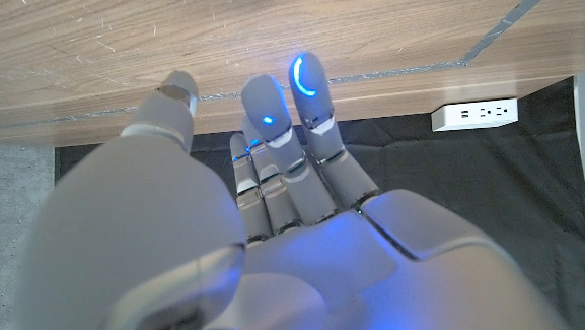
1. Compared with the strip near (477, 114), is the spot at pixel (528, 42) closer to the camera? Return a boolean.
True
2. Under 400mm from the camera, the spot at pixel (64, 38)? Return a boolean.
True
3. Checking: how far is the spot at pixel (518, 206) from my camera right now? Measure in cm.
Approximately 54.9cm.
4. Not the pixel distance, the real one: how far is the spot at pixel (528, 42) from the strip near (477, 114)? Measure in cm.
Approximately 25.1cm.
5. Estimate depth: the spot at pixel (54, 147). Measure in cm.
Approximately 82.3cm.
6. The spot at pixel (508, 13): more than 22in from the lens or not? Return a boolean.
False
